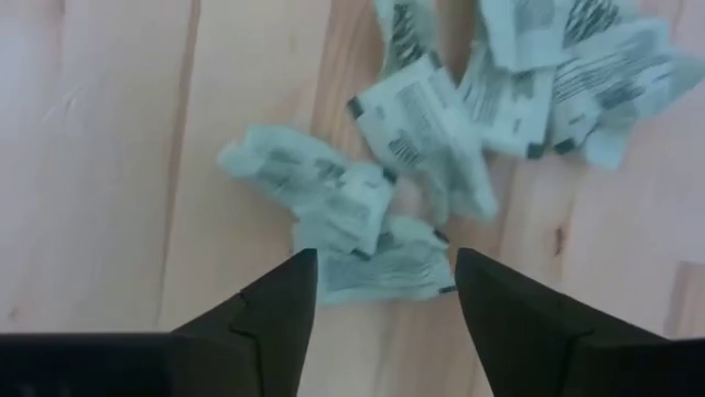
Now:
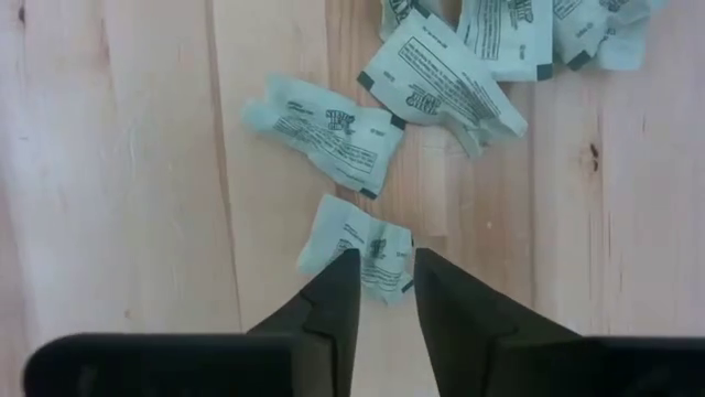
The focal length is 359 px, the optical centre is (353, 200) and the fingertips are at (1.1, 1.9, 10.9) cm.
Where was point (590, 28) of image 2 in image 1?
[582, 118]
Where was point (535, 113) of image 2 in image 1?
[513, 190]
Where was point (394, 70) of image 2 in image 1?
[388, 109]
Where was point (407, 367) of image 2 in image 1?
out of view
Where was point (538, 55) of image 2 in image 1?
[529, 133]
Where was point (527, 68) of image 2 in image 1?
[517, 143]
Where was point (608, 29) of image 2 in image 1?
[597, 123]
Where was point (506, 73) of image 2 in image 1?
[497, 142]
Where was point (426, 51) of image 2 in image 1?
[424, 103]
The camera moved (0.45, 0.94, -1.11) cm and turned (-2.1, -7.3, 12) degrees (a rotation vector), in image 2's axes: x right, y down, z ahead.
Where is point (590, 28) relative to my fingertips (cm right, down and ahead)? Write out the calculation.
Same point in image 1: (582, 118)
Lens distortion: small
With the camera's turn undone = (582, 118) rotated by (2.1, 7.3, -12) degrees = (629, 40)
Disparity in x = 629 − 590 = 39 px
Pixels from centre = 629 − 353 = 276 px
Depth = (focal length × move right − pixels from centre × move ahead) ÷ disparity = (359 × 0.45 − 276 × (-1.11)) ÷ 39 = (161.55 − (-306.36)) ÷ 39 = 467.91 ÷ 39 = 12.0 cm
Right of the camera = (x − centre x) × depth ÷ focal length = (590 − 353) × 12.0 ÷ 359 = 7.9 cm
Down from the camera = (y − centre y) × depth ÷ focal length = (28 − 200) × 12.0 ÷ 359 = -5.7 cm
Offset = (right, down, depth) − fingertips = (7.9, -5.7, 12.0) − (1.1, 1.9, 10.9) = (6.8, -7.6, 1.1) cm
Between the fingers? no
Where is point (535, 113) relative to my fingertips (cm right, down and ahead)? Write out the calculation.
Same point in image 1: (513, 190)
Lens distortion: small
With the camera's turn undone = (513, 190) rotated by (2.1, 7.3, -12) degrees = (564, 135)
Disparity in x = 564 − 535 = 29 px
Pixels from centre = 564 − 353 = 211 px
Depth = (focal length × move right − pixels from centre × move ahead) ÷ disparity = (359 × 0.45 − 211 × (-1.11)) ÷ 29 = (161.55 − (-234.21)) ÷ 29 = 395.76 ÷ 29 = 13.6 cm
Right of the camera = (x − centre x) × depth ÷ focal length = (535 − 353) × 13.6 ÷ 359 = 6.9 cm
Down from the camera = (y − centre y) × depth ÷ focal length = (113 − 200) × 13.6 ÷ 359 = -3.3 cm
Offset = (right, down, depth) − fingertips = (6.9, -3.3, 13.6) − (1.1, 1.9, 10.9) = (5.8, -5.2, 2.7) cm
Between the fingers? no
